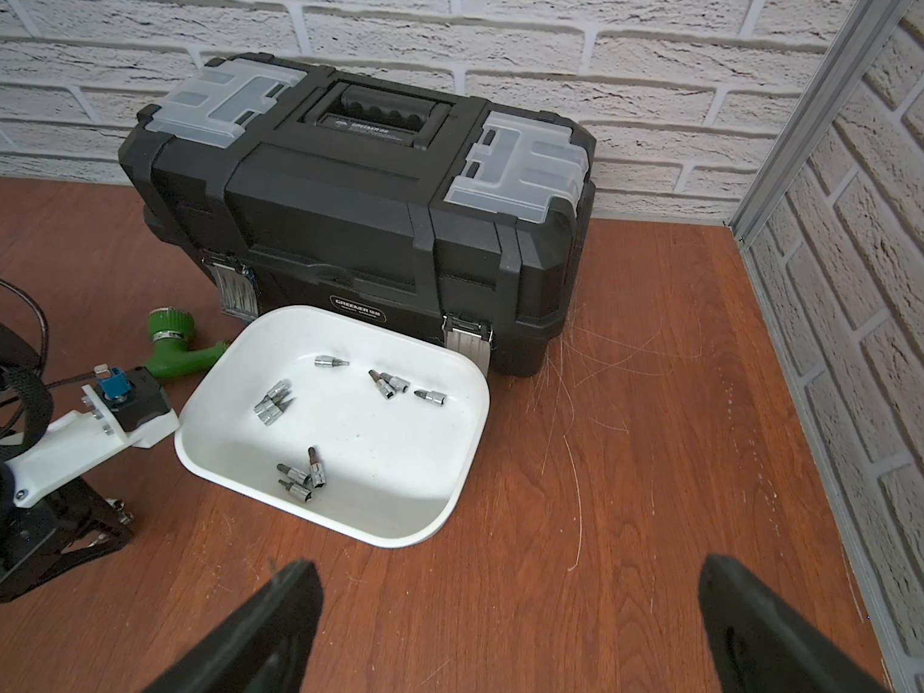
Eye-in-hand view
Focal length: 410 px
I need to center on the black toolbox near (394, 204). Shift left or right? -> Pretty sure it's left.
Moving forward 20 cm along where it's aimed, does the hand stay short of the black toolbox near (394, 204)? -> yes
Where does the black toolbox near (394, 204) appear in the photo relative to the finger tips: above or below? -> In the photo, the black toolbox near (394, 204) is above the finger tips.
